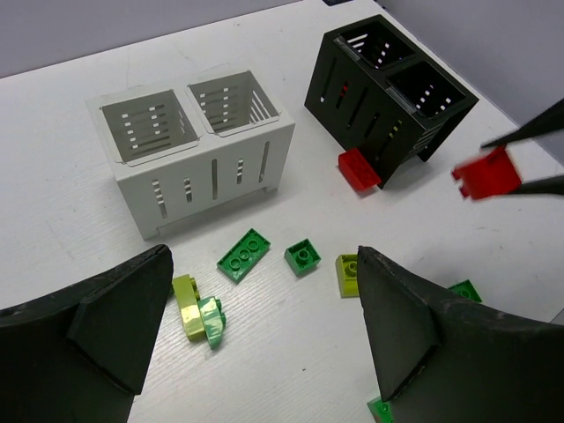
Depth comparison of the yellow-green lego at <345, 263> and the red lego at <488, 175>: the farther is the yellow-green lego.
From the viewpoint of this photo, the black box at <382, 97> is 16.6 inches away.
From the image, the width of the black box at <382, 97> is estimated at 8.9 inches.
